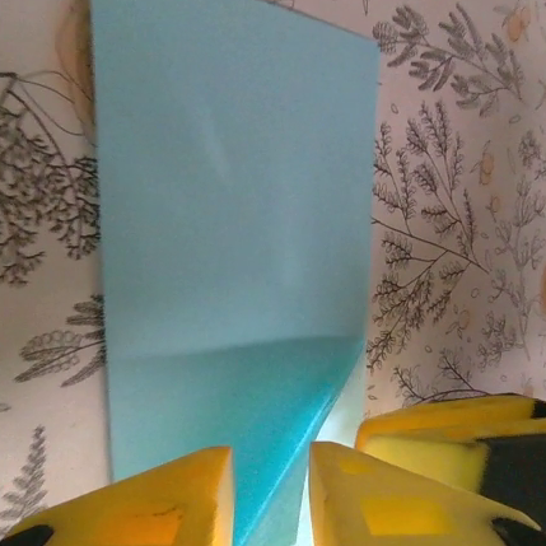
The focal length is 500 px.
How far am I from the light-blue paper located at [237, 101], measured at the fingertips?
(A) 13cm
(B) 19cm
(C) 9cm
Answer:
(C)
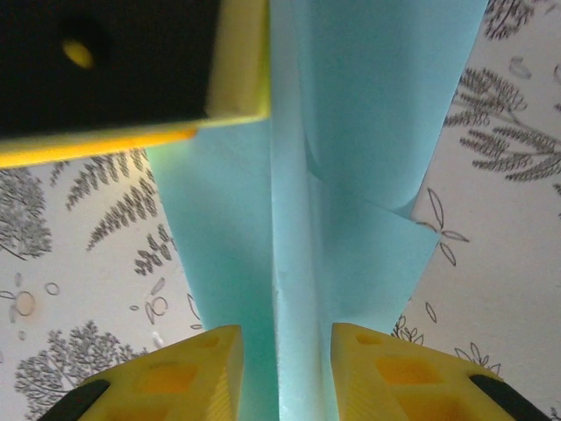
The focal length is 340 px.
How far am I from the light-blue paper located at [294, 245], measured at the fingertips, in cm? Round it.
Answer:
3cm.
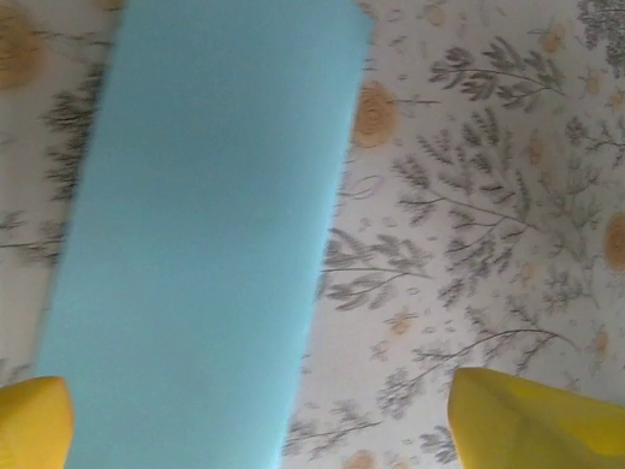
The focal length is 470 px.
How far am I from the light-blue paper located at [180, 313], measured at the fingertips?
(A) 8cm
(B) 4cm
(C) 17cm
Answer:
(A)
